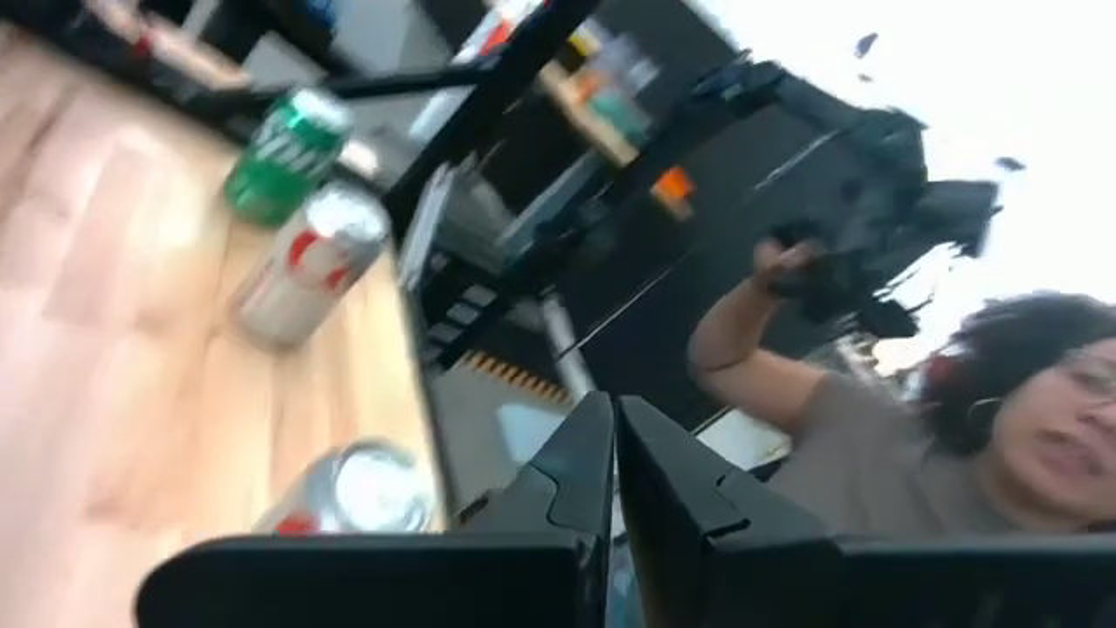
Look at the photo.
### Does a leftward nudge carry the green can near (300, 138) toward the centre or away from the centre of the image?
away from the centre

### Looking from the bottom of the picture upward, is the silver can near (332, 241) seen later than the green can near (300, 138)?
no

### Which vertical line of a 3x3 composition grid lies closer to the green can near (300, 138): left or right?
left

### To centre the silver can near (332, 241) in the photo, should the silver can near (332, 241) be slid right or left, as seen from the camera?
right

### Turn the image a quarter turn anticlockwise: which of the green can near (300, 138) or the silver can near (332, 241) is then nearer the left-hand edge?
the green can

